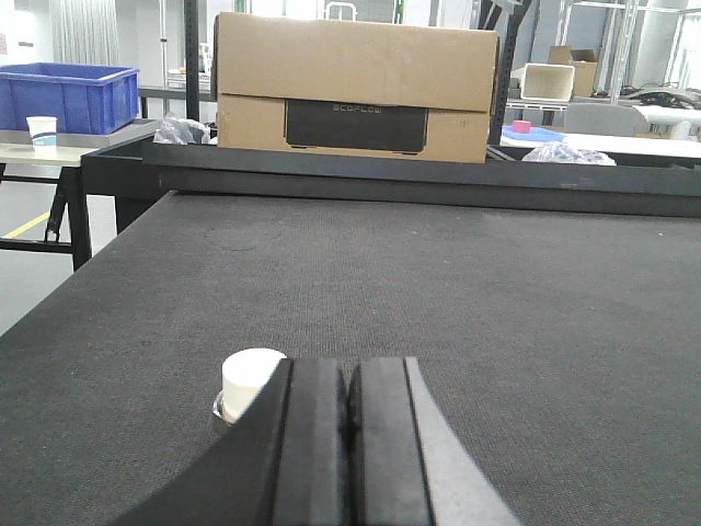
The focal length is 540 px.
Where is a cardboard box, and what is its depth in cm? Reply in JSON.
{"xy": [353, 66], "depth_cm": 85.1}
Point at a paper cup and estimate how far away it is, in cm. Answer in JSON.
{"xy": [43, 128], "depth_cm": 124.0}
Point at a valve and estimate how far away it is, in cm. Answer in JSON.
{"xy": [253, 378], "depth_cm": 30.9}
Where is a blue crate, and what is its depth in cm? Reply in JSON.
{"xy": [69, 92], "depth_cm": 127.4}
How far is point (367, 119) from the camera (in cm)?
87.2
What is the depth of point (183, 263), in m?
0.610
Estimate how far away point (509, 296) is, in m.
0.575
